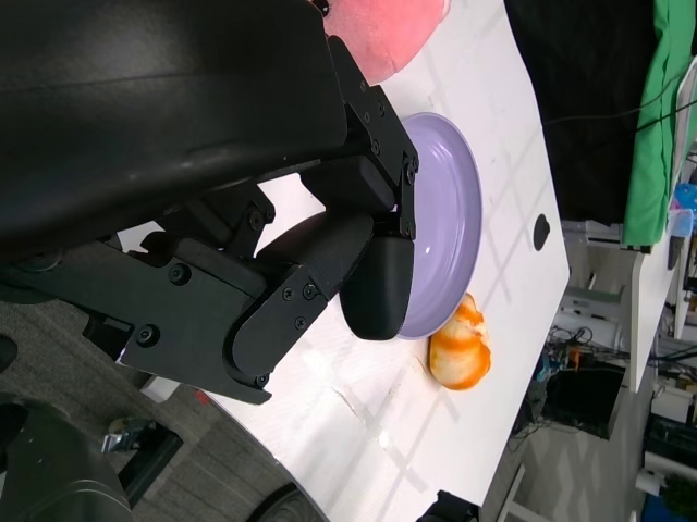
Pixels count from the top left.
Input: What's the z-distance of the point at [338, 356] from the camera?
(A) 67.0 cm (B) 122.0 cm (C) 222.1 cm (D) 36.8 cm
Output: D
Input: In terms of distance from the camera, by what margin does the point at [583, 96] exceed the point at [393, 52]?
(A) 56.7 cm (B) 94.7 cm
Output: A
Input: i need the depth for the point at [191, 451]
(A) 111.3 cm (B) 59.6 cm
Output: A
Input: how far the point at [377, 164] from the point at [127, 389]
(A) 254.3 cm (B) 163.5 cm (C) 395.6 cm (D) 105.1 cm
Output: D
